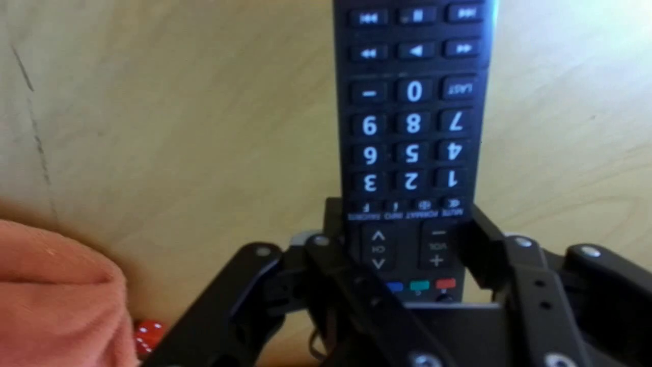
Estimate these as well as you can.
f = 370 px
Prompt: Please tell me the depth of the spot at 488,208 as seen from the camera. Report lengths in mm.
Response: Roughly 242 millimeters from the viewpoint.

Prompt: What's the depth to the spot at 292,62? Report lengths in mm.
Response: Its depth is about 204 millimeters.

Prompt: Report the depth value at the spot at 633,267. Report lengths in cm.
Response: 11.1 centimeters from the camera.

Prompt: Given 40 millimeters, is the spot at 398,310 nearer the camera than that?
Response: Nope

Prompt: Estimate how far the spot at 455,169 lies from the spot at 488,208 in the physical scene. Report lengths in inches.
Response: Close to 5.0 inches.

